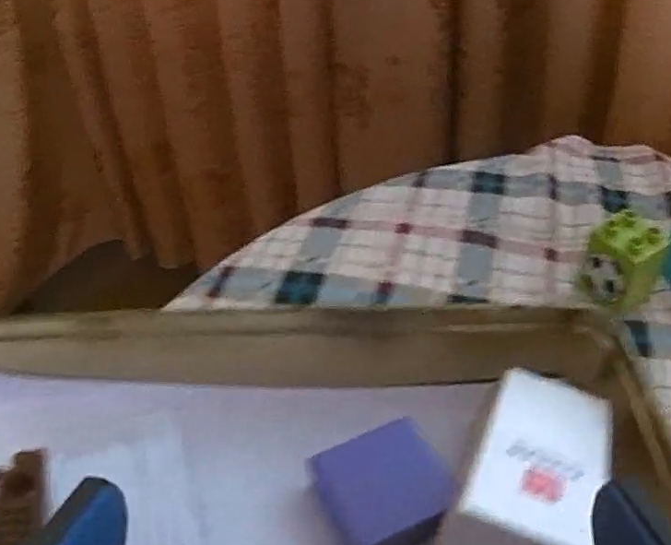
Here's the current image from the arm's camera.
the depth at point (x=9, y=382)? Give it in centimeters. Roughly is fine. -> 22
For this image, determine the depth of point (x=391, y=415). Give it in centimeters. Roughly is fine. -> 21
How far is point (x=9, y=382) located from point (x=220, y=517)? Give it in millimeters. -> 116
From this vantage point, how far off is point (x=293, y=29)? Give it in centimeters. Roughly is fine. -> 58
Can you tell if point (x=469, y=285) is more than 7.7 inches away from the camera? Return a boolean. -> true
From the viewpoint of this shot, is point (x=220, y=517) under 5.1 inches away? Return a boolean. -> false
